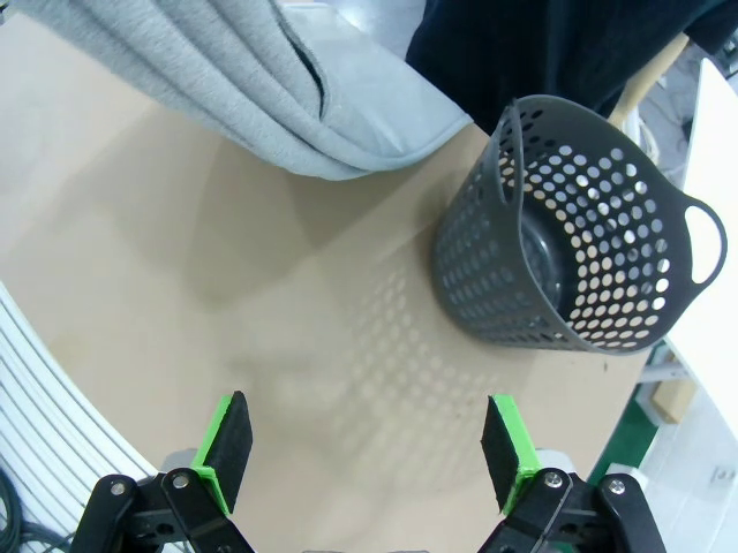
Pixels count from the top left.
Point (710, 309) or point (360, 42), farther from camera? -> point (710, 309)
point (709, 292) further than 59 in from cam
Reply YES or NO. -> NO
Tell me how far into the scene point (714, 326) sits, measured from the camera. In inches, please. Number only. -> 23.9
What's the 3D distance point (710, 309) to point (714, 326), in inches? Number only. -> 1.4
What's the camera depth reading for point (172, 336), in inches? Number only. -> 15.6
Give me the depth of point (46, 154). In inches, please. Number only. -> 15.5
